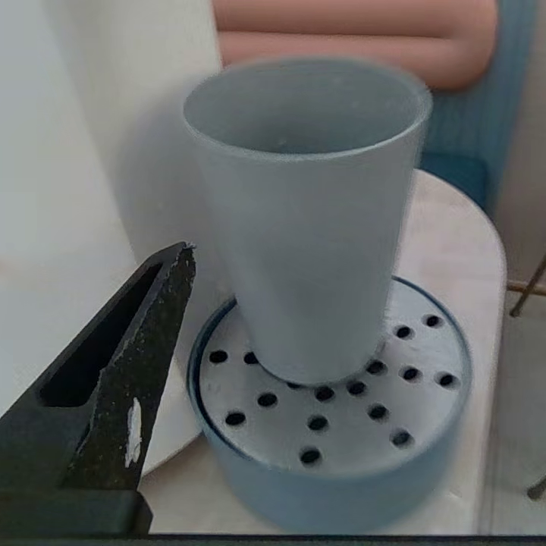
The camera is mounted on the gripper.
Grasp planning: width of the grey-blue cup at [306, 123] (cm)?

Best guess: 7cm.

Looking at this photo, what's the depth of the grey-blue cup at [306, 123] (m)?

Close to 0.20m.

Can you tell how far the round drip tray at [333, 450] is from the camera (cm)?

Its depth is about 19cm.

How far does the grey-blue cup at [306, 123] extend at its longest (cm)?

Maybe 12cm.

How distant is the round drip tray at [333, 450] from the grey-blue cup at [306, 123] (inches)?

Around 5in.

